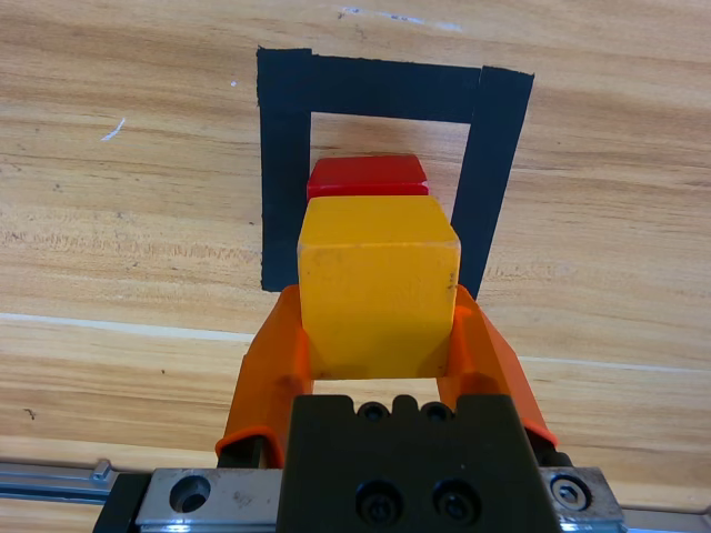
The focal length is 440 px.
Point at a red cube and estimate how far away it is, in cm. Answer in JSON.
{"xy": [367, 176], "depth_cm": 14.9}
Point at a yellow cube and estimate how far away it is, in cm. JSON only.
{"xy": [378, 284], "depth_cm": 10.8}
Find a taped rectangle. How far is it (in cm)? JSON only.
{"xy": [284, 168], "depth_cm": 17.9}
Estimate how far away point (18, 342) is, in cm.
22.6
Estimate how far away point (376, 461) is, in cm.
6.7
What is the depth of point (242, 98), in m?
0.166
